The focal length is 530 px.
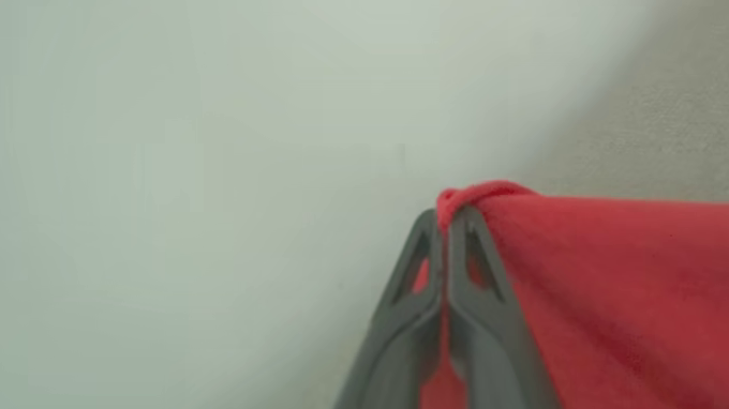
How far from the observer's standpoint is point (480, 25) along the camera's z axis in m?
0.49

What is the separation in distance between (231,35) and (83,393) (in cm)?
28.6

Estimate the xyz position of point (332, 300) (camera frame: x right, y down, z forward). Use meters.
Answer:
(-0.028, 0.090, 0.495)

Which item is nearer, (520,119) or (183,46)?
(183,46)

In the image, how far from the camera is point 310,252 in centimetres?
47.0

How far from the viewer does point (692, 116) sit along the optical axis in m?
0.32

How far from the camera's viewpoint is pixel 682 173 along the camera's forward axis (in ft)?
0.94

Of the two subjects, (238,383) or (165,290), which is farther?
(238,383)

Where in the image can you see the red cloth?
(719,337)

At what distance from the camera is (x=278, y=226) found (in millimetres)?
448

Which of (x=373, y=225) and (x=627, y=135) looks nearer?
(x=627, y=135)

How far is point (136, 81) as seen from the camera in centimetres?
37.1

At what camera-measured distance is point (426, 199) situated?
0.51 meters

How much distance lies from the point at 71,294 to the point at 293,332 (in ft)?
0.58

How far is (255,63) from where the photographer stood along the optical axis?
1.323 ft

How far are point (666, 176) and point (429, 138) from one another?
23.9 centimetres

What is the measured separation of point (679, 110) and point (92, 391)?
473 millimetres

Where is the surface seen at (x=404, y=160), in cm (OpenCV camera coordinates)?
(3.8, -4.2, 48.9)
